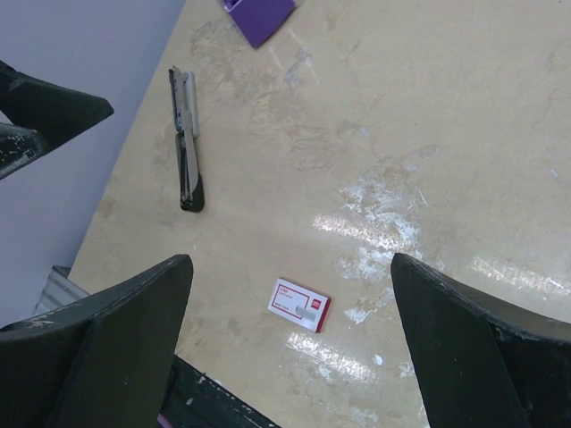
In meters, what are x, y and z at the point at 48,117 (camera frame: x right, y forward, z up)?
(-0.184, 0.276, 0.075)

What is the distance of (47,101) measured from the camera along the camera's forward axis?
0.888 feet

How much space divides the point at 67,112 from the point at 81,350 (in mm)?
261

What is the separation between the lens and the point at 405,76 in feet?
1.361

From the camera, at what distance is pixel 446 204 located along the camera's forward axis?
34.8 centimetres

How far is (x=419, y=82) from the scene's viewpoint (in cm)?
40.2

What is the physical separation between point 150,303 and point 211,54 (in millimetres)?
611

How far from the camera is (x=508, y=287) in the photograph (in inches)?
11.85

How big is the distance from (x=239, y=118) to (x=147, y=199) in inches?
8.35

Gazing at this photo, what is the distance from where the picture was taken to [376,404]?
1.077 feet

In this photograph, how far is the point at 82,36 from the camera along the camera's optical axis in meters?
0.623

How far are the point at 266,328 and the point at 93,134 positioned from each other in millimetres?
512

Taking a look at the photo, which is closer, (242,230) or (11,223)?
(242,230)

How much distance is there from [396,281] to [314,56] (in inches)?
17.16

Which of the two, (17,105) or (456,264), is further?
(456,264)

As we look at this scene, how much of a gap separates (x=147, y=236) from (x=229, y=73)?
0.298 m

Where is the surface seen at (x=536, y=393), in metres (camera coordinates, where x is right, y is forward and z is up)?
(0.045, 0.061, -0.032)

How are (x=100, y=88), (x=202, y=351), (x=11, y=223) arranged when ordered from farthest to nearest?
1. (x=100, y=88)
2. (x=11, y=223)
3. (x=202, y=351)

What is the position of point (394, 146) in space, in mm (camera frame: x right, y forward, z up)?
(123, 396, 76)

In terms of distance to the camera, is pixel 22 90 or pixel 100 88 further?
pixel 100 88

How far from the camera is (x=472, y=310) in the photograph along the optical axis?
8.4 centimetres

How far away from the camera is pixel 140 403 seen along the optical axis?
10.1 cm

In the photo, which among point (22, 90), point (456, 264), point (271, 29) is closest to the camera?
point (22, 90)
